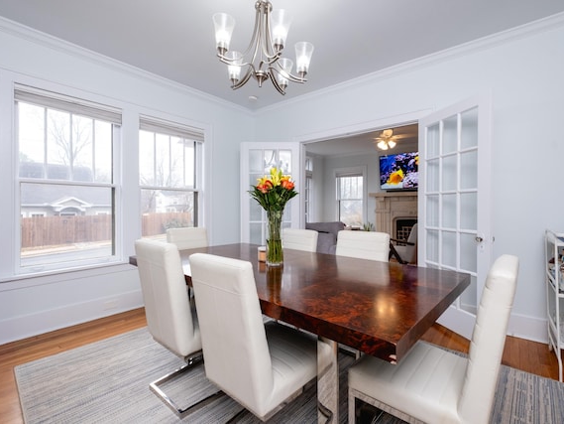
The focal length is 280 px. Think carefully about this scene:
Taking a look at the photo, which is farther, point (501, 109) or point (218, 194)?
point (218, 194)

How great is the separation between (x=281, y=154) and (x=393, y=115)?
5.16 ft

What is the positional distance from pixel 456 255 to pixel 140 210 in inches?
131

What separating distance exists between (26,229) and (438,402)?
11.2 feet

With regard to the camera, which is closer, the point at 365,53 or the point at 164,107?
the point at 365,53

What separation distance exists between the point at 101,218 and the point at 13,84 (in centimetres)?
138

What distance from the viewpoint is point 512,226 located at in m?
2.44

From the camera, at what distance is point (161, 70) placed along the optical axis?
3.24 meters

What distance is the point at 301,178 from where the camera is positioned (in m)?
4.00

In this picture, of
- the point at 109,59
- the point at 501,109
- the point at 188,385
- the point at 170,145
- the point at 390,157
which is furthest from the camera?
the point at 390,157

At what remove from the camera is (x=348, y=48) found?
2704 mm

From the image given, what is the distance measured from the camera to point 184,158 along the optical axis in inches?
152

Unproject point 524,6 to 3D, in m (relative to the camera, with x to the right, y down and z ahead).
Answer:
(1.83, -1.55, 2.10)

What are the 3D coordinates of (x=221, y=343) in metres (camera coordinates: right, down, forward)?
(-0.25, 0.53, 1.16)

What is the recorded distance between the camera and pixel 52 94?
106 inches

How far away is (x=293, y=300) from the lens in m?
1.20

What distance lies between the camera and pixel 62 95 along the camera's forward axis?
2755mm

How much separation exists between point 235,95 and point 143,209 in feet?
6.30

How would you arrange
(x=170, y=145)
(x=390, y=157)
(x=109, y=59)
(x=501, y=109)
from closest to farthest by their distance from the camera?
(x=501, y=109) < (x=109, y=59) < (x=170, y=145) < (x=390, y=157)

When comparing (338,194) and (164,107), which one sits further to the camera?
(338,194)

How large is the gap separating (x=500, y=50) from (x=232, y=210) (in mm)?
3533

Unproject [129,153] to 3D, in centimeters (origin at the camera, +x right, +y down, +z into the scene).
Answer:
(-170, -65, 321)

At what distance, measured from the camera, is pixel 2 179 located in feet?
8.05
